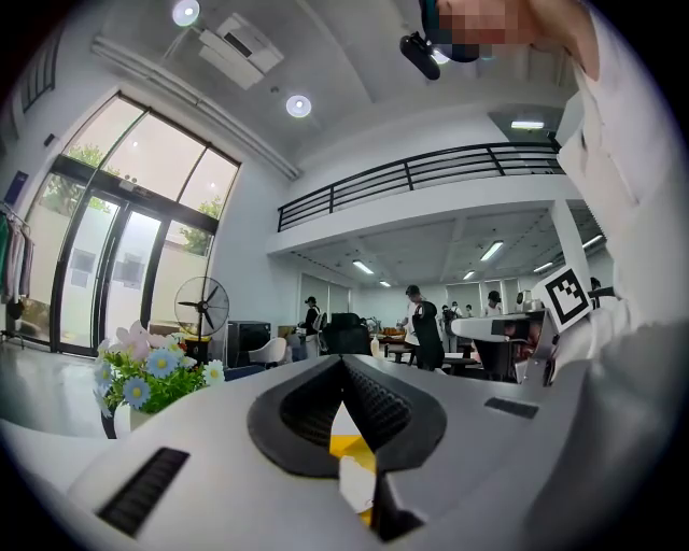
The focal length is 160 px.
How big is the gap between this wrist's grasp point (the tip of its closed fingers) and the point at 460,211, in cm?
243.5

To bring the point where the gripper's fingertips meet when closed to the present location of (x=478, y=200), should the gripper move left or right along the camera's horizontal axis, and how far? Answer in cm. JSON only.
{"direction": "right", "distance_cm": 174.4}

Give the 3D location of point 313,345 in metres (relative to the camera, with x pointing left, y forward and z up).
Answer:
(0.591, 3.318, -1.546)

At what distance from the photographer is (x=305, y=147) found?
3.539 meters

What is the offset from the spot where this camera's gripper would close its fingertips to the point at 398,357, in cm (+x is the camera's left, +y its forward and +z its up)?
(-48.7, 115.3, -66.3)

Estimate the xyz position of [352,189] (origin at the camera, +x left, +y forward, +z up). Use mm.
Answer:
(-217, 2887, 1621)

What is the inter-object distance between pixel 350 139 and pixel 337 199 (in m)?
1.733

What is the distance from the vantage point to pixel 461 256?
11.918 ft

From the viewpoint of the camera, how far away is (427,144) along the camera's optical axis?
2311mm

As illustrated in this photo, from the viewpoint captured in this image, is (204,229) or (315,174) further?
(315,174)

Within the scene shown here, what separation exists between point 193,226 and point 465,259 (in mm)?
6277

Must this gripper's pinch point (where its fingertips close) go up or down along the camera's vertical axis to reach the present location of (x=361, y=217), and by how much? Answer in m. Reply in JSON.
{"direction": "up", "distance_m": 0.935}

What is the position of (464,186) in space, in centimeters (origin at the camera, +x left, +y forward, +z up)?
(-164.7, 170.4, 117.8)

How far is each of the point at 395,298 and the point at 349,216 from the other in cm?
435.1

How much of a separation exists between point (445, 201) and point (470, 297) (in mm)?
4736

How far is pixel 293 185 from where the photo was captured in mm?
3966

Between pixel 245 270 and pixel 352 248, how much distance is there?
7.597 feet

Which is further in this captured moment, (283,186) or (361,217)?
(283,186)

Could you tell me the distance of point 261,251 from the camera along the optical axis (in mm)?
3304

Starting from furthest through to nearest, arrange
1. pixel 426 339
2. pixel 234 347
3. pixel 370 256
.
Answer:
pixel 370 256, pixel 234 347, pixel 426 339

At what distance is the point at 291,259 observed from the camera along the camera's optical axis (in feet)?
13.248

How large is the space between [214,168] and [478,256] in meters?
6.666

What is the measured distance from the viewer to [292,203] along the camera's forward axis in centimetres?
355.7

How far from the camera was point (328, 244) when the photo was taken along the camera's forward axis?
3559 millimetres

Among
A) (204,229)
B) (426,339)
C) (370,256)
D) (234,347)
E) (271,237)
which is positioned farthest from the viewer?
(370,256)

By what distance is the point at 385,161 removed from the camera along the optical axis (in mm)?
2680

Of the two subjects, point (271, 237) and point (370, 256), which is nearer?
point (271, 237)
